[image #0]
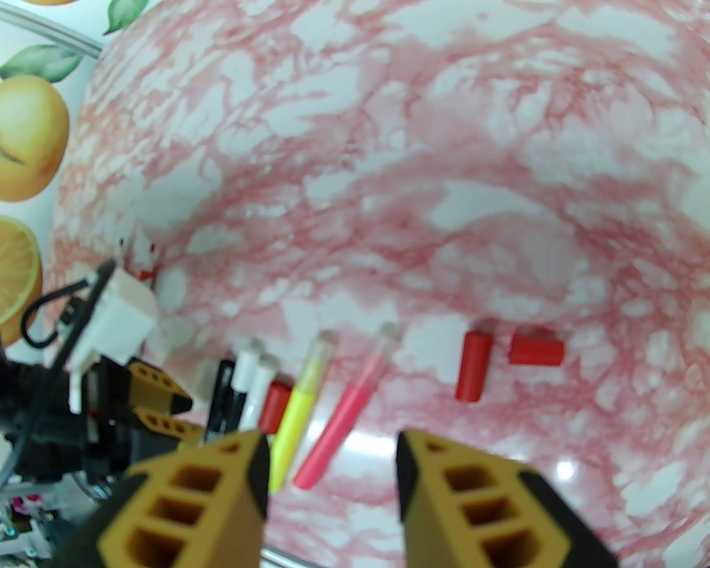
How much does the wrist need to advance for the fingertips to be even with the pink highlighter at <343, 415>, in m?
The gripper's remaining advance to be level with the pink highlighter at <343, 415> is 0.092 meters.

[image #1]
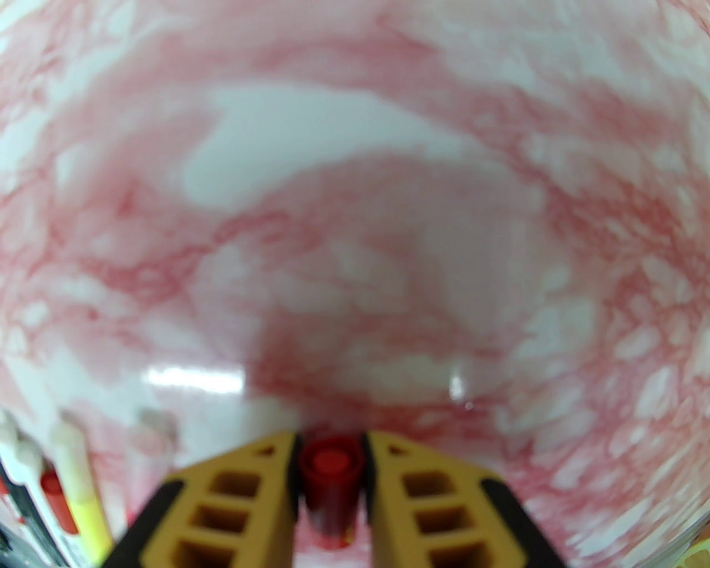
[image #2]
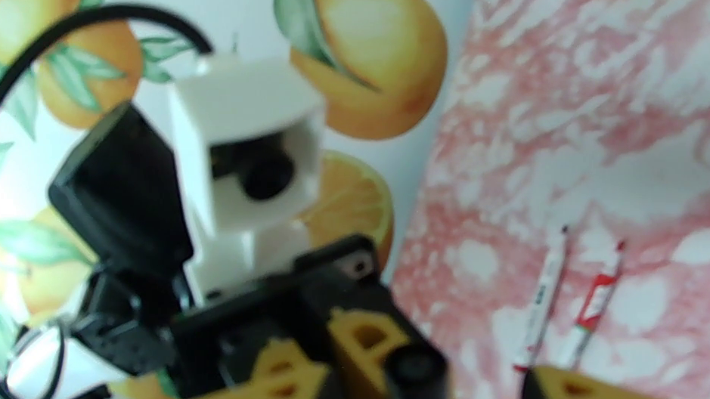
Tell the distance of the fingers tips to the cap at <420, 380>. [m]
Right now, the cap at <420, 380> is 0.007 meters from the gripper tips.

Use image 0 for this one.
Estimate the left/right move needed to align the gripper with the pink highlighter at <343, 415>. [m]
The off-center distance of the pink highlighter at <343, 415> from the gripper centerline is 0.004 meters right.

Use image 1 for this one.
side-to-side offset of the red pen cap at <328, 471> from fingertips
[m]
In the left-right direction, the red pen cap at <328, 471> is displaced from the claw by 0.003 meters left.

